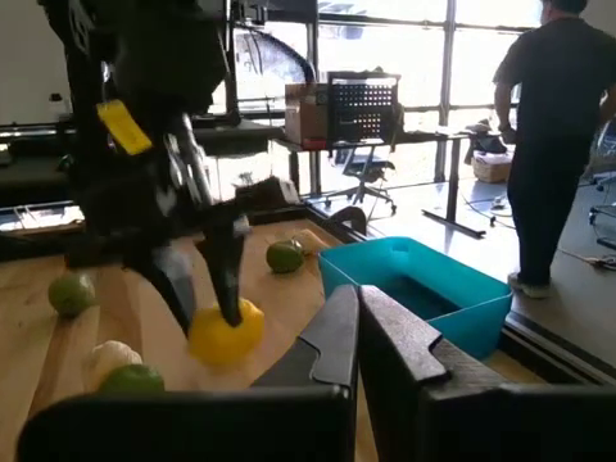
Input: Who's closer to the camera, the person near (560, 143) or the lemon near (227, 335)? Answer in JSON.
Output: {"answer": "lemon"}
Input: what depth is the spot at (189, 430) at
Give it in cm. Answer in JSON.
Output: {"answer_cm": 3.5}
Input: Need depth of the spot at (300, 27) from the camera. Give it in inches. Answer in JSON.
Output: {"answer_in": 137.1}
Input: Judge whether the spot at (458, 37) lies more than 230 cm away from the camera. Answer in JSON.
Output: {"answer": true}
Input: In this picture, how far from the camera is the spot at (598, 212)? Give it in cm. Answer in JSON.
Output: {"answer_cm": 336.9}
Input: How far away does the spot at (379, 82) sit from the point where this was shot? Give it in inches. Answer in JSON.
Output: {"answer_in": 97.7}
